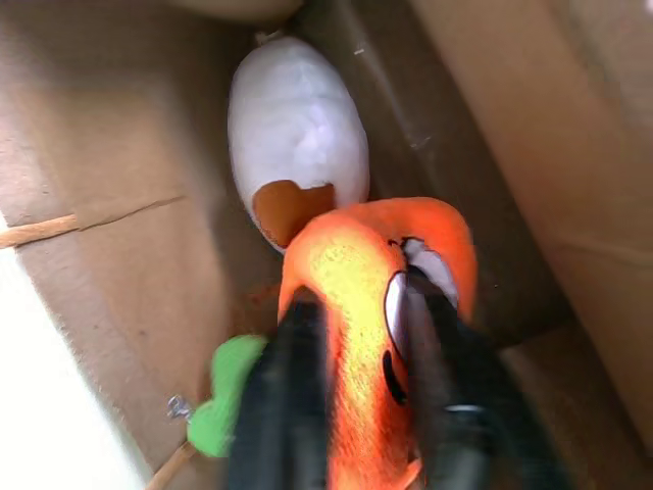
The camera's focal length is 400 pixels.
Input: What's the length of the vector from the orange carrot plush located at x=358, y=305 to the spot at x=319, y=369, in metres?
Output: 0.019 metres
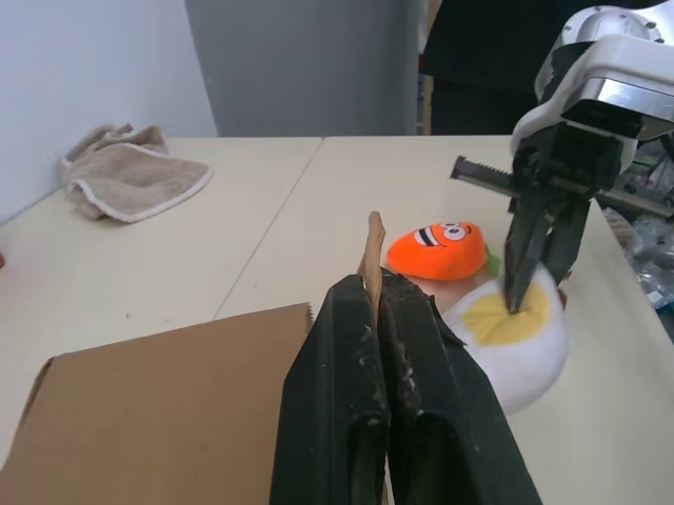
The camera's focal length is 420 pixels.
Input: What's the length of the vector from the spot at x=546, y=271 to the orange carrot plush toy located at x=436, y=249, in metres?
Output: 0.179 metres
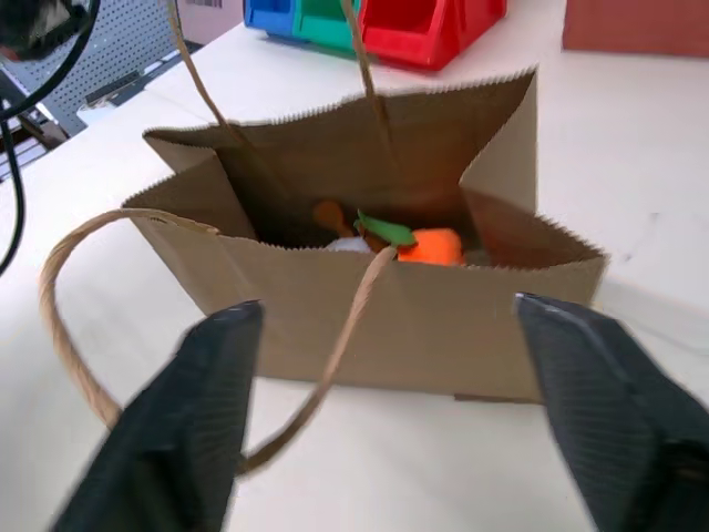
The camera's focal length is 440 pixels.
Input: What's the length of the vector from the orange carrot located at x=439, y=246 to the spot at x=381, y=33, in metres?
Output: 0.329 metres
